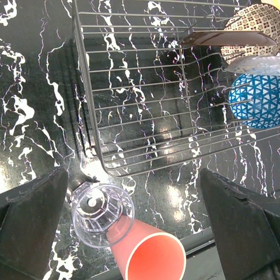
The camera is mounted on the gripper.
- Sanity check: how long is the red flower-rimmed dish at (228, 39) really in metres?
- 0.134 m
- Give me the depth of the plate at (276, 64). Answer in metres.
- 0.252 m
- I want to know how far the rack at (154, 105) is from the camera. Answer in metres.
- 0.430 m
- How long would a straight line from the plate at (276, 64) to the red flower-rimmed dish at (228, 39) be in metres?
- 0.106 m
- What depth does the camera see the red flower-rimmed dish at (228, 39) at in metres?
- 0.333 m
